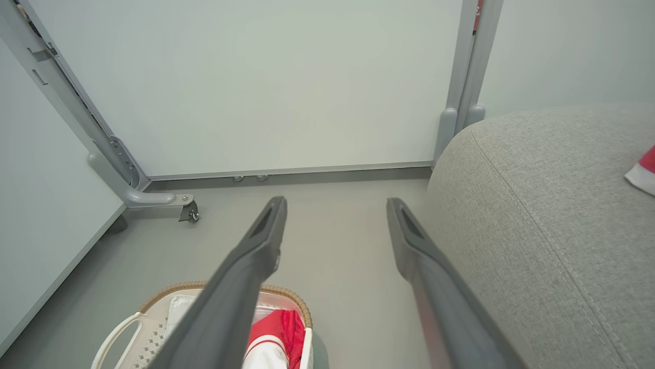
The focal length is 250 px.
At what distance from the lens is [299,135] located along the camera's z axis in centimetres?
70.5

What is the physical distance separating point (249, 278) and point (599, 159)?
35.0cm

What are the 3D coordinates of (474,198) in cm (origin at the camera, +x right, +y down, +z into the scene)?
(18.1, 1.9, 30.6)

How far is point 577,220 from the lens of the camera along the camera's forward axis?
0.212 m

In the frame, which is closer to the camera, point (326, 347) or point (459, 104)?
point (326, 347)

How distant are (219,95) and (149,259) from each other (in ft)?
1.588

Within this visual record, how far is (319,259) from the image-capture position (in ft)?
1.997

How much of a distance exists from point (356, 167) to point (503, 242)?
1.735 feet

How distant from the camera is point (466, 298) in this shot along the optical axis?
0.065 metres

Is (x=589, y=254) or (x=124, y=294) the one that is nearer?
(x=589, y=254)

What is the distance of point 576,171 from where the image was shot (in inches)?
9.60

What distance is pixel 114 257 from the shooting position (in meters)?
0.696

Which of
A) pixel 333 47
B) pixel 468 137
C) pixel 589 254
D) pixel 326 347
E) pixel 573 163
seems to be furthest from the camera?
pixel 333 47

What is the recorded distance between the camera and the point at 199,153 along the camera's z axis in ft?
2.528

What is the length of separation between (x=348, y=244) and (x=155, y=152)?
657 millimetres

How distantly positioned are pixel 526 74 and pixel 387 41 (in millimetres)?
330

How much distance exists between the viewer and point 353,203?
74.5cm

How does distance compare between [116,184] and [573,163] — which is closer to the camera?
[573,163]

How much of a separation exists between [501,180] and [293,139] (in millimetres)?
534

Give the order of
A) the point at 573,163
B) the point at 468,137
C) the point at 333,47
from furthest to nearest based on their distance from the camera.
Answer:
the point at 333,47 → the point at 468,137 → the point at 573,163

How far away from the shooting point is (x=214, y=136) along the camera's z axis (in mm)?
727

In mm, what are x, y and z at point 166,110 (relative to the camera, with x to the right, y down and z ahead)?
(-442, -199, 685)

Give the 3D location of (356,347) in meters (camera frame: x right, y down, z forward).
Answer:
(0.054, 0.300, 0.456)
